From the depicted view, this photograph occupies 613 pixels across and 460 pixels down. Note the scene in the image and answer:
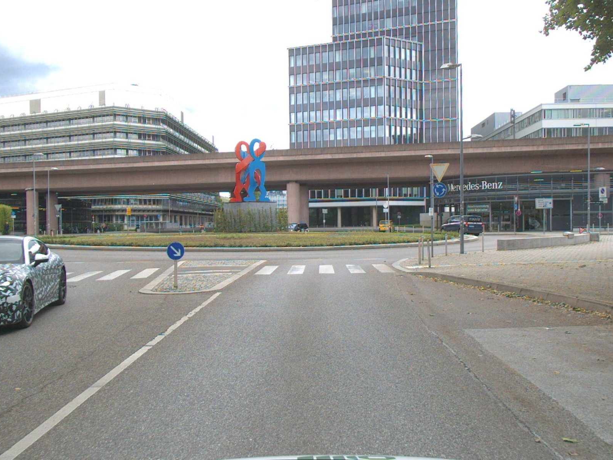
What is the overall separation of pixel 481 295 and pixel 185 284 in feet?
23.4

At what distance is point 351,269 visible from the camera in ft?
69.4

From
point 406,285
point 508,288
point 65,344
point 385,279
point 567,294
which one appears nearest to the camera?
point 65,344

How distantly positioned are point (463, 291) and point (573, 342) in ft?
19.6

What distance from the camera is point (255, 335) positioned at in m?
8.67

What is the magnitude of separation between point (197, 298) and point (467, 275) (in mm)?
6958

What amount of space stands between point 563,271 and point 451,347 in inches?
380

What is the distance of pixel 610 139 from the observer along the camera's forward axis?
78971 millimetres

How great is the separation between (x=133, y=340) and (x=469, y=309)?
5.94 meters

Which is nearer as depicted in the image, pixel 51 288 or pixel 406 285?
pixel 51 288

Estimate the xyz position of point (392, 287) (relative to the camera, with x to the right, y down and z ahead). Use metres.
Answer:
(2.11, 1.33, 15.10)

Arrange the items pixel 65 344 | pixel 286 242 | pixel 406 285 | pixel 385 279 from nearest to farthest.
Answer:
1. pixel 65 344
2. pixel 406 285
3. pixel 385 279
4. pixel 286 242

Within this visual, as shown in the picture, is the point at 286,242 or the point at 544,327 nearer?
the point at 544,327

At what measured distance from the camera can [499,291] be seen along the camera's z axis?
1337 cm

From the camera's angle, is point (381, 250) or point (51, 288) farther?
point (381, 250)

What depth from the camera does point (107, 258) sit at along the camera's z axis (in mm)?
30255

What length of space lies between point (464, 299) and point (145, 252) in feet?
77.8

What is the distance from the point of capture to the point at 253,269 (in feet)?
68.8

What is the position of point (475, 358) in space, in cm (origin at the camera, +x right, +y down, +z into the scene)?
(202, 146, 737)

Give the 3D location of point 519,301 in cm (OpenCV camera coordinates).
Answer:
(410, 131, 1187)

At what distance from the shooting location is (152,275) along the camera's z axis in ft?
63.5

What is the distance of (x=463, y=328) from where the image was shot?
9.17 metres

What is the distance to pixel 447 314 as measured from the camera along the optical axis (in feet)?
34.9
